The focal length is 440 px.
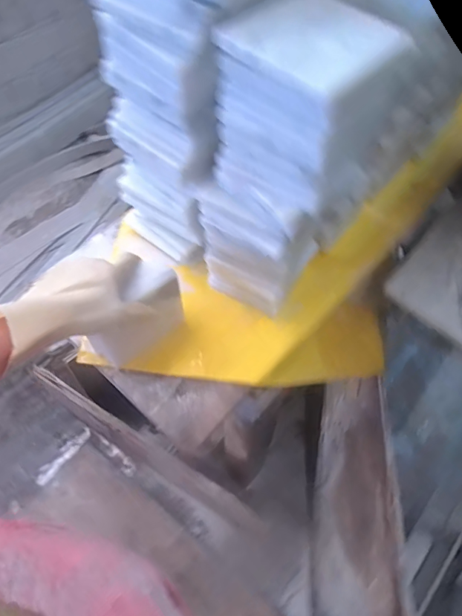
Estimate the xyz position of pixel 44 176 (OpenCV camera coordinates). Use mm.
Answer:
(-597, -420, 1414)

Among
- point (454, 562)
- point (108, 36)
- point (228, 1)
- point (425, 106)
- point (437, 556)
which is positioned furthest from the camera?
point (437, 556)

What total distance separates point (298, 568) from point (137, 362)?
0.841 meters

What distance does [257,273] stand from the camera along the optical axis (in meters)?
0.484

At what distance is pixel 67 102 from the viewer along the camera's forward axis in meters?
1.441

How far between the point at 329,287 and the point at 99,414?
0.547 metres

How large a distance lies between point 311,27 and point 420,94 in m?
0.225

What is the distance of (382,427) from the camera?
2.219ft

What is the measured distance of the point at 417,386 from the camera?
4.400 feet

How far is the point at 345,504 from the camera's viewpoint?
0.813 meters

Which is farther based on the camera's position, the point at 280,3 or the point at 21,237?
the point at 21,237

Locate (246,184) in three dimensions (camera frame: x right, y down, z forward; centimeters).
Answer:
(1.4, -11.4, 40.7)

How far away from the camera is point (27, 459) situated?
4.007 feet

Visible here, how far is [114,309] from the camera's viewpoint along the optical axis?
1.393 feet

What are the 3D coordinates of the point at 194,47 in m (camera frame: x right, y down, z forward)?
(-0.027, -0.197, 0.332)

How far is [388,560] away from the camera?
0.605m

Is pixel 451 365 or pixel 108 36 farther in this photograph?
pixel 451 365

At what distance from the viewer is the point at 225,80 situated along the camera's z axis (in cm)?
34.5

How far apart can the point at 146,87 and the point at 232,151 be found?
9.6 cm

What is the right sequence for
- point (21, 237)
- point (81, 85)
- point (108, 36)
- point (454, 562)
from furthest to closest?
1. point (81, 85)
2. point (21, 237)
3. point (454, 562)
4. point (108, 36)

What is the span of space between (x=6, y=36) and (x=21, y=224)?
52.8cm

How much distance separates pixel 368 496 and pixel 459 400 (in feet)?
2.402

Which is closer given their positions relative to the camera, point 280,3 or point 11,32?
point 280,3
